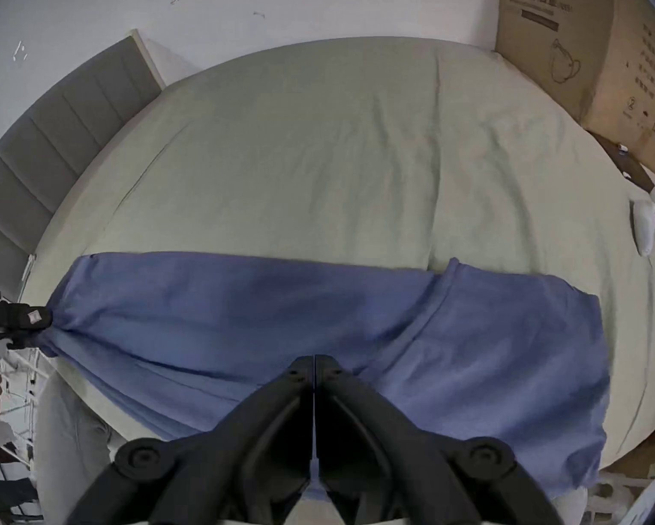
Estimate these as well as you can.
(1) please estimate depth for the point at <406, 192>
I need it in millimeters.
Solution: 230 millimeters.
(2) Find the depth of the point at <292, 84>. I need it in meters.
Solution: It's 0.418 meters away.
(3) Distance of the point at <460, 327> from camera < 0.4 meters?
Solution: yes
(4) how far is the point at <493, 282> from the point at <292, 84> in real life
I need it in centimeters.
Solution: Around 50.4 centimeters.
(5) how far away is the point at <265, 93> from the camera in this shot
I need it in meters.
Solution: Approximately 0.416 meters.
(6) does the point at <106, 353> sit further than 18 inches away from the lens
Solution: no
